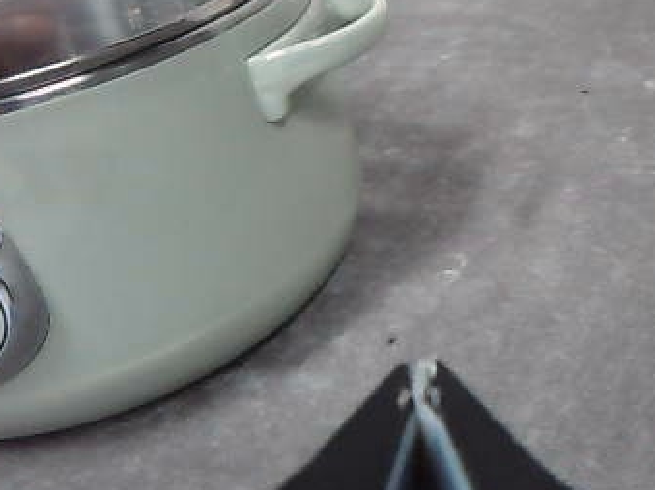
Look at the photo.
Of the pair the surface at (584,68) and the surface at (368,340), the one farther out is the surface at (584,68).
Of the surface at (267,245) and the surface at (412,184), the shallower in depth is the surface at (267,245).
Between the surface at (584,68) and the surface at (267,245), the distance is 0.305 m.
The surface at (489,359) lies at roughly 0.329 m from the camera.
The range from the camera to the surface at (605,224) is 0.387 m.
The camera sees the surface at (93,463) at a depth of 0.330 m.
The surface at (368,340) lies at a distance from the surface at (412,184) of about 0.128 m.
